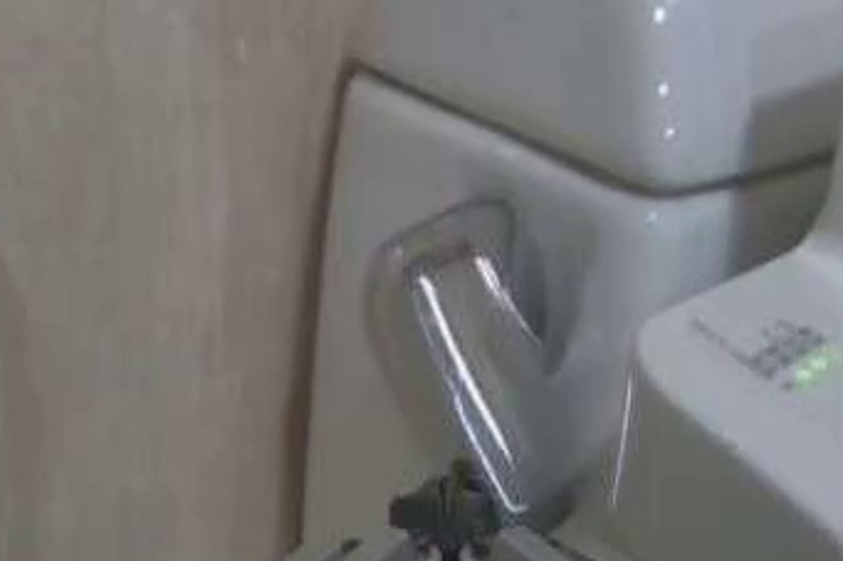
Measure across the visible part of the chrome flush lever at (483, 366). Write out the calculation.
Actual size ~ 5.0 cm
Edge pixels: (396, 390), (546, 350)
Size in pixels = sqrt((546 - 396)**2 + (390 - 350)**2) = 155 px
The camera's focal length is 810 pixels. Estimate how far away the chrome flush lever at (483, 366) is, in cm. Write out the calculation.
Depth = focal length * actual size / size in pixels = 810 * 5.0 / 155 = 26.1 cm
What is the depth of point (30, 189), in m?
0.300
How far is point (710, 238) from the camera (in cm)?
25.3
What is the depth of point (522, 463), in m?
0.241
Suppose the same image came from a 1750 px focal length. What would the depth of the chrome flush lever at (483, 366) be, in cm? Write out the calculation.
Depth = focal length * actual size / size in pixels = 1750 * 5.0 / 155 = 56.5 cm
